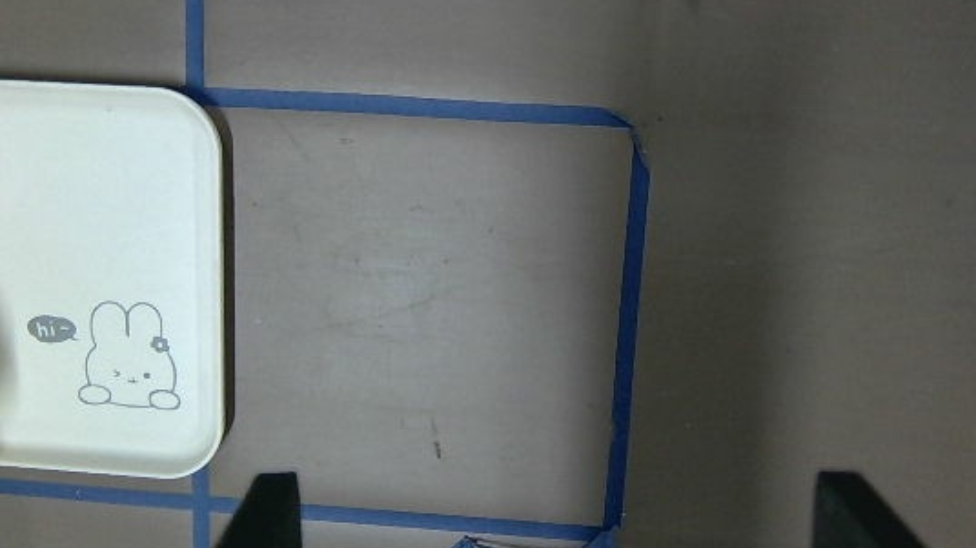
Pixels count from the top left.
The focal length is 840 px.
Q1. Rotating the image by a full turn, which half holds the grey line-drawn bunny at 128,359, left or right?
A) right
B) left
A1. B

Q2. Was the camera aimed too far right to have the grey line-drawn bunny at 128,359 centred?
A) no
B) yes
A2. B

